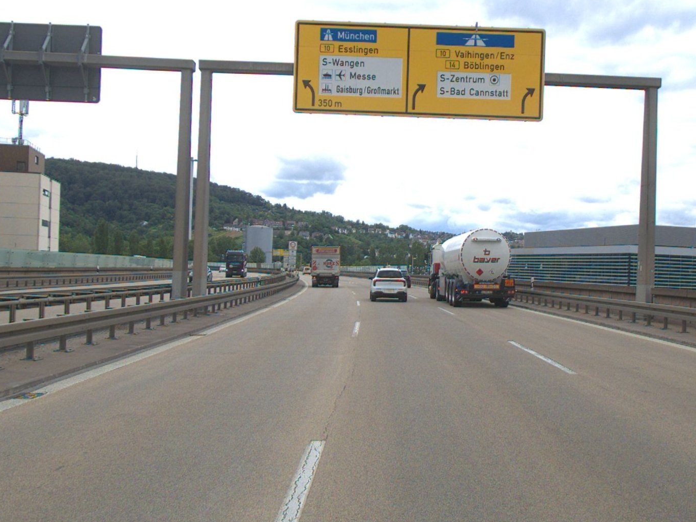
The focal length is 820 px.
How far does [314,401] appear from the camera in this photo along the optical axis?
9699mm

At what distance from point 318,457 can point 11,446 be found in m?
2.73

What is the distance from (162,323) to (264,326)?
2.77 metres

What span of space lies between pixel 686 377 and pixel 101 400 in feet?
27.2

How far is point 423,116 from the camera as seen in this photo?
26.3 meters

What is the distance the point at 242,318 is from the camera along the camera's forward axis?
2610cm

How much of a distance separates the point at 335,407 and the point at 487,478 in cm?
330

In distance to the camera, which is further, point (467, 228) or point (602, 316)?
point (467, 228)

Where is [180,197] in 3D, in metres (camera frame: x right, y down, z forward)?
(-5.38, -1.94, 26.55)

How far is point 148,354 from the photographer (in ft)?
49.3

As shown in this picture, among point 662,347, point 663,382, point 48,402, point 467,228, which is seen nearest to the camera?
point 48,402

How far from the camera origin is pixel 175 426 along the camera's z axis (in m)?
8.13

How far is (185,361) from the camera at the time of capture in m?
13.9

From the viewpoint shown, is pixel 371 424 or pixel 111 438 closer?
pixel 111 438

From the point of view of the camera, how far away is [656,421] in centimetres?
852

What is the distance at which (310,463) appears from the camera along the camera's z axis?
261 inches

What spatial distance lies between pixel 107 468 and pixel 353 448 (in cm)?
204

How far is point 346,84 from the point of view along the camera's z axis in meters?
26.4

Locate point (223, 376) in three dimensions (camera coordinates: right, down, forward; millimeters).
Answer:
(-1812, 1596, 11988)

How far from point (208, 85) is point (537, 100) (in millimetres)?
10552

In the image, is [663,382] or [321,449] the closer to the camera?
[321,449]

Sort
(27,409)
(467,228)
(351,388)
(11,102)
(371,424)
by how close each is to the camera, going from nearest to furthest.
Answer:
(371,424) → (27,409) → (351,388) → (11,102) → (467,228)

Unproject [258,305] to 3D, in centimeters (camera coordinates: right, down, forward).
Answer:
(-366, 175, 3387)
